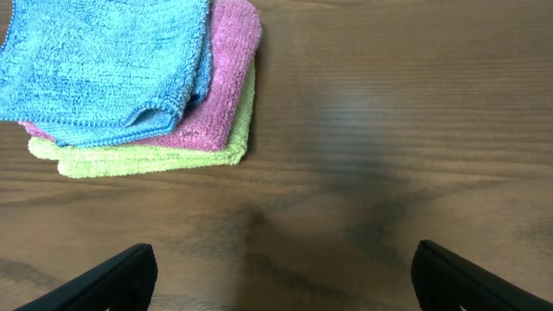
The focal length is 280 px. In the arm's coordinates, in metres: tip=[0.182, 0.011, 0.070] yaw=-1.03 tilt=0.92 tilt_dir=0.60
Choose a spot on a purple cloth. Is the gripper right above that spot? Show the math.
Purple cloth: at (200, 134)
Going straight down, the gripper lands at: (286, 273)
Error right in the image ≈ -0.050 m
Error up in the image ≈ 0.074 m
Image right, in the arm's axes = (cos(yaw), sin(yaw)) = (cos(-1.03), sin(-1.03)) = (0.515, -0.857)
Image up, in the arm's axes = (-sin(yaw), cos(yaw)) = (0.857, 0.515)
Move = error right × image right + error up × image up = -0.050 × (0.515, -0.857) + 0.074 × (0.857, 0.515) = (0.038, 0.081) m
Goal = tip + move = (0.182, 0.011) + (0.038, 0.081) = (0.220, 0.092) m
Distance to move = √(0.038² + 0.081²) = 0.089 m
Lined up (within 0.02 m)? 0.089 ≥ 0.02, so no
